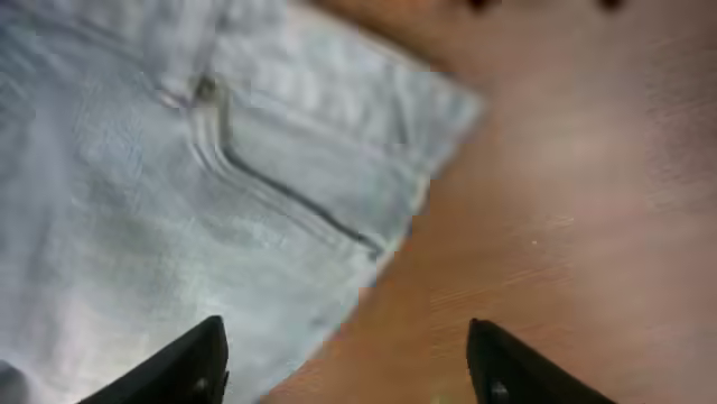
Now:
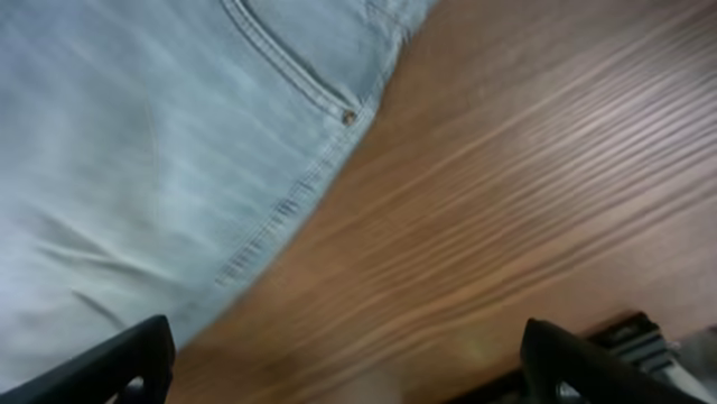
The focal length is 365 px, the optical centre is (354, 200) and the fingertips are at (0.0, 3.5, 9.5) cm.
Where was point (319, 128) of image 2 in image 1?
[346, 268]
